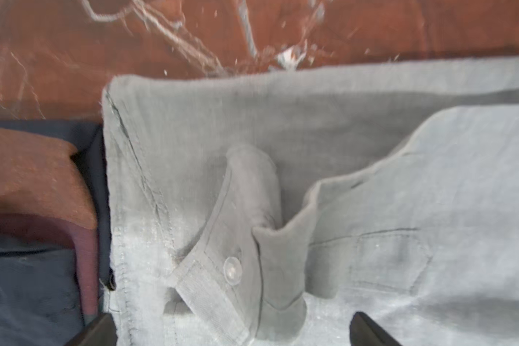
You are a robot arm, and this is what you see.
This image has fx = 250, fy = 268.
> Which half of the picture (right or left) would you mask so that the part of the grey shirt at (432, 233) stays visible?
left
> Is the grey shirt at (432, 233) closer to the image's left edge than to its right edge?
no
